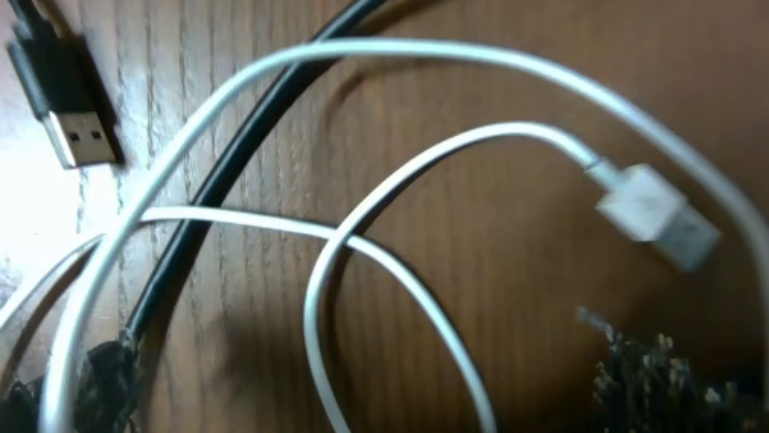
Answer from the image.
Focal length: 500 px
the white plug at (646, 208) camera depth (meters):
0.12
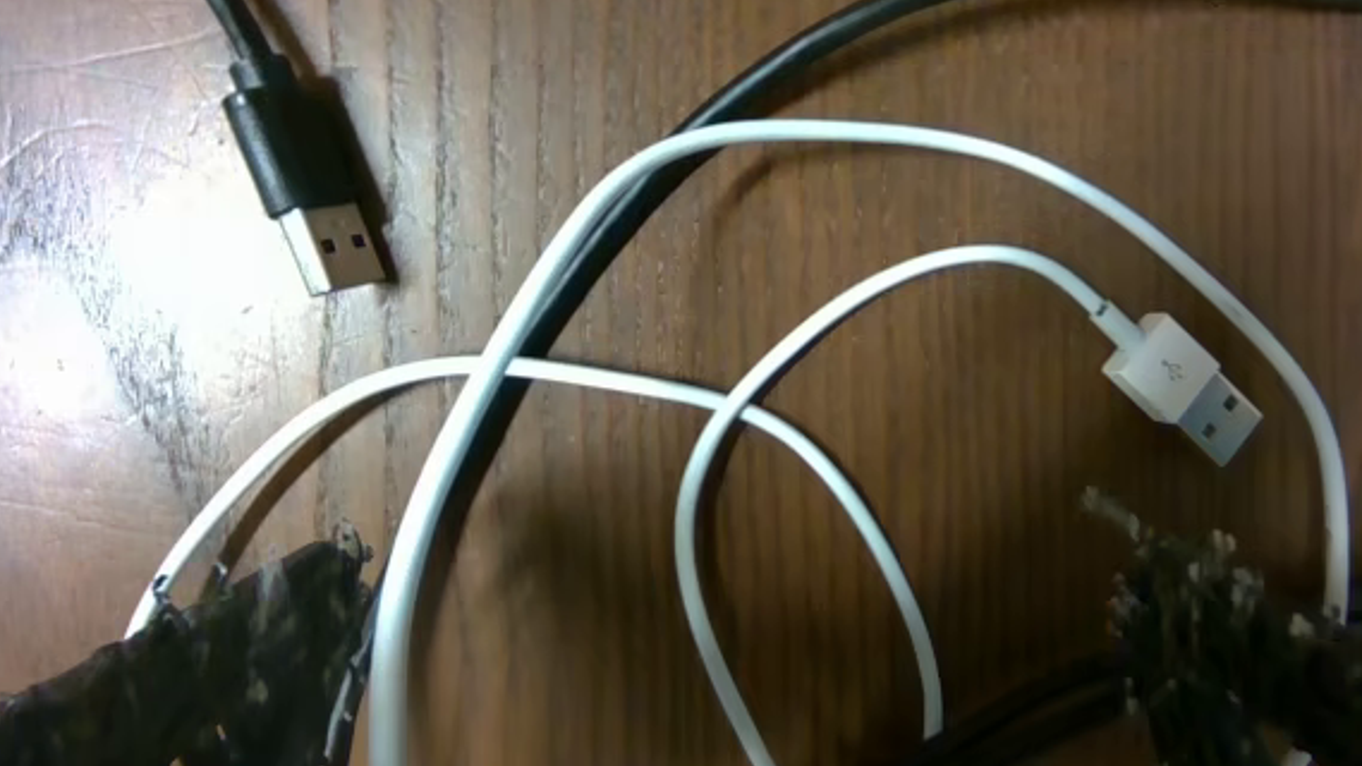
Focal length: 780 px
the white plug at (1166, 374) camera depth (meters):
0.13
